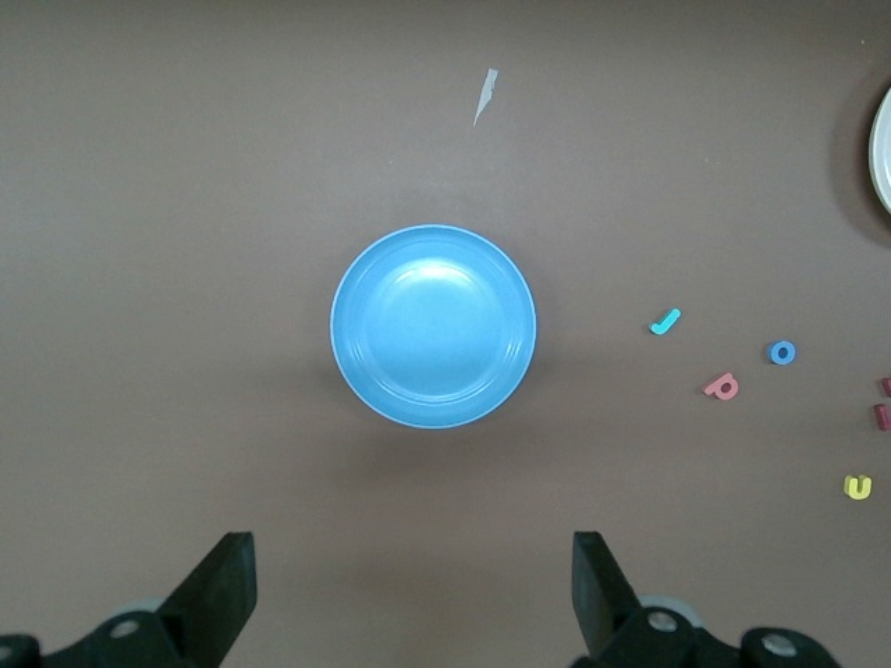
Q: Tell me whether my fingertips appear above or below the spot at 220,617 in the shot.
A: above
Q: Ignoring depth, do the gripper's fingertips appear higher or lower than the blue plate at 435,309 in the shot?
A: lower
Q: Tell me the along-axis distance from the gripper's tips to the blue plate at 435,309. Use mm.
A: 378 mm
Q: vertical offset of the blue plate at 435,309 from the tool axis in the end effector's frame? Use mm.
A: 59 mm up
